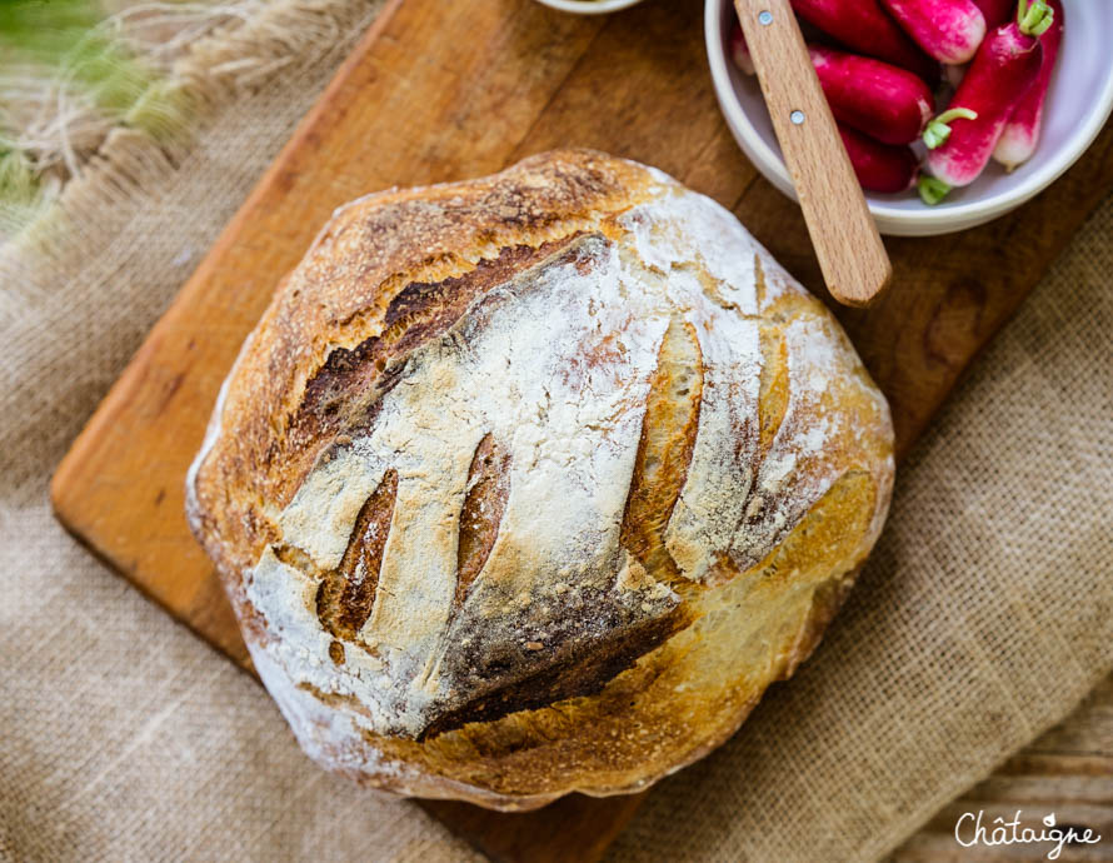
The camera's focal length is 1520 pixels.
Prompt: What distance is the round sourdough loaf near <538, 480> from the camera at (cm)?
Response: 48.1

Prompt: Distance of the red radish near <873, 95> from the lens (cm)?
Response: 50.9

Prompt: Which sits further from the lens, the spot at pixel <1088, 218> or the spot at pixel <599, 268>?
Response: spot at pixel <1088, 218>

